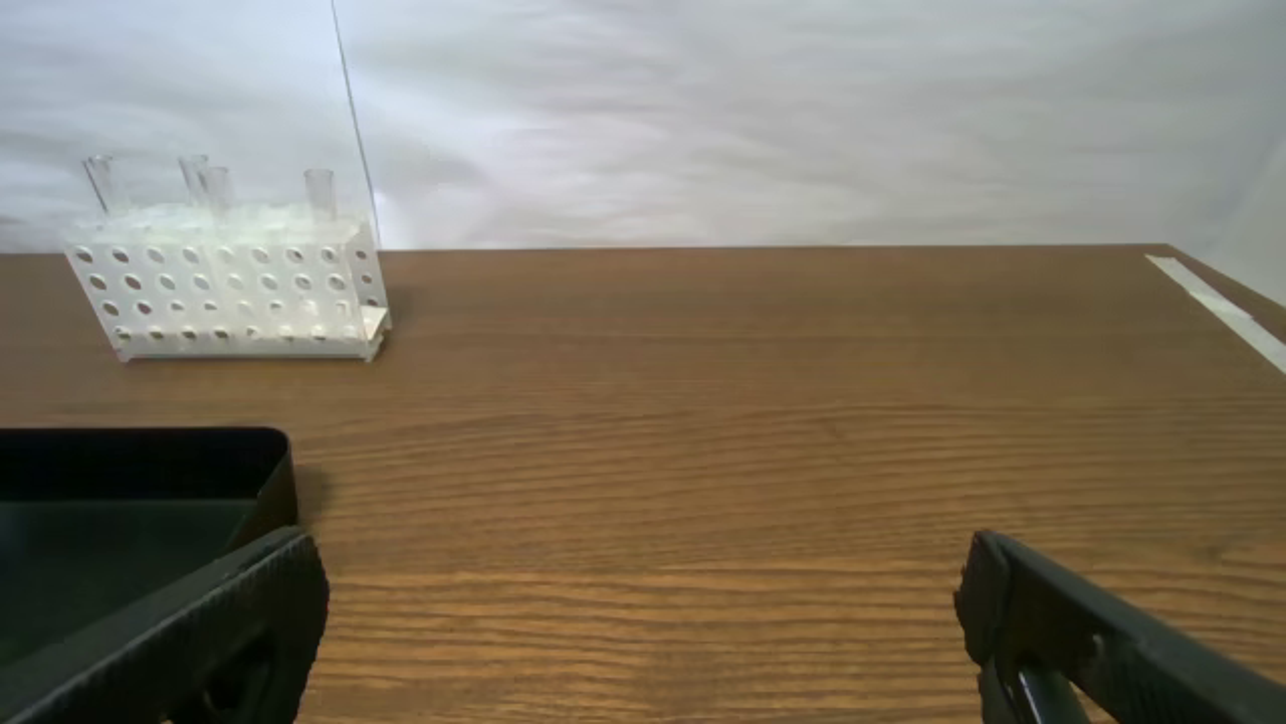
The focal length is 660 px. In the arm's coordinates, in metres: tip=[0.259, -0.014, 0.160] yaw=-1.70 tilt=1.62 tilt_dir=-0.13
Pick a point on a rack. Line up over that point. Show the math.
Rack: pixel (224, 288)
Where the gripper would land: below the image
Error right in the image ≈ -0.291 m
Error up in the image ≈ 0.301 m
Image right, in the arm's axes = (cos(yaw), sin(yaw)) = (cos(-1.70), sin(-1.70)) = (-0.129, -0.992)
Image up, in the arm's axes = (-sin(yaw), cos(yaw)) = (0.992, -0.129)
Move = error right * image right + error up * image up = -0.291 * (-0.129, -0.992) + 0.301 * (0.992, -0.129) = (0.336, 0.250) m
New position = tip + move = (0.259, -0.014) + (0.336, 0.250) = (0.595, 0.236) m
Length of the move = sqrt(0.336^2 + 0.250^2) = 0.419 m
Lined up to begin with (within 0.02 m)? 0.419 >= 0.02, so no
